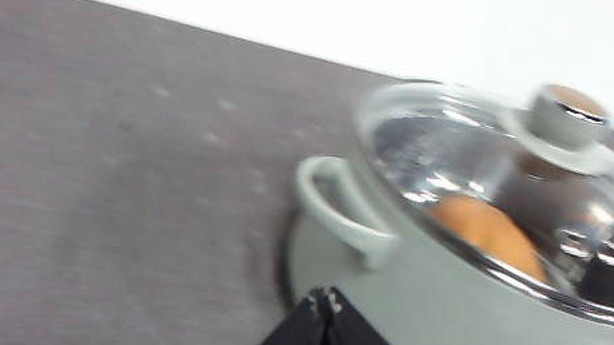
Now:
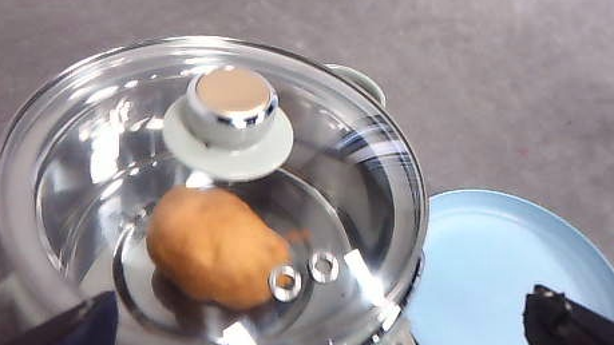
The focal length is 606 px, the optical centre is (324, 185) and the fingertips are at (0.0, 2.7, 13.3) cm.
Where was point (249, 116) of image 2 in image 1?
[588, 116]
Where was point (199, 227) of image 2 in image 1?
[479, 219]
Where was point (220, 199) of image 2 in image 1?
[500, 214]
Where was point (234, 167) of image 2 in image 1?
[550, 155]
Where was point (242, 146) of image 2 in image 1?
[563, 145]
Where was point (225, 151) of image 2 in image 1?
[548, 143]
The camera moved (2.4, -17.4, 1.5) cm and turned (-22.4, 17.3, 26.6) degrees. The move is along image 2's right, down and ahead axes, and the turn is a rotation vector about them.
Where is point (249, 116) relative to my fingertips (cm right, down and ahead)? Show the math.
In image 1: (588, 116)
Lens distortion: small
Corrected for the turn = (588, 116) rotated by (22.4, -17.3, -26.6) degrees = (299, -211)
Disparity in y = -211 − 116 = -327 px
Pixels from centre = -211 − 185 = -396 px
Depth = (focal length × move down − pixels from centre × move ahead) ÷ disparity = (606 × (-17.4) − (-396) × 1.5) ÷ (-327) = (-10544.4 − (-594)) ÷ (-327) = -9950.4 ÷ (-327) = 30.4 cm
Right of the camera = (x − centre x) × depth ÷ focal length = (249 − 324) × 30.4 ÷ 606 = -3.8 cm
Down from the camera = (y − centre y) × depth ÷ focal length = (116 − 185) × 30.4 ÷ 606 = -3.5 cm
Offset = (right, down, depth) − fingertips = (-3.8, -3.5, 30.4) − (0.0, 2.7, 13.3) = (-3.8, -6.2, 17.1) cm
Between the fingers? no
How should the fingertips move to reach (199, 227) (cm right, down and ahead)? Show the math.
In image 1: (479, 219)
Lens distortion: small
Corrected for the turn = (479, 219) rotated by (22.4, -17.3, -26.6) degrees = (243, -51)
Disparity in y = -51 − 227 = -278 px
Pixels from centre = -51 − 185 = -236 px
Depth = (focal length × move down − pixels from centre × move ahead) ÷ disparity = (606 × (-17.4) − (-236) × 1.5) ÷ (-278) = (-10544.4 − (-354)) ÷ (-278) = -10190.4 ÷ (-278) = 36.7 cm
Right of the camera = (x − centre x) × depth ÷ focal length = (199 − 324) × 36.7 ÷ 606 = -7.6 cm
Down from the camera = (y − centre y) × depth ÷ focal length = (227 − 185) × 36.7 ÷ 606 = 2.5 cm
Offset = (right, down, depth) − fingertips = (-7.6, 2.5, 36.7) − (0.0, 2.7, 13.3) = (-7.6, -0.2, 23.4) cm
Between the fingers? no
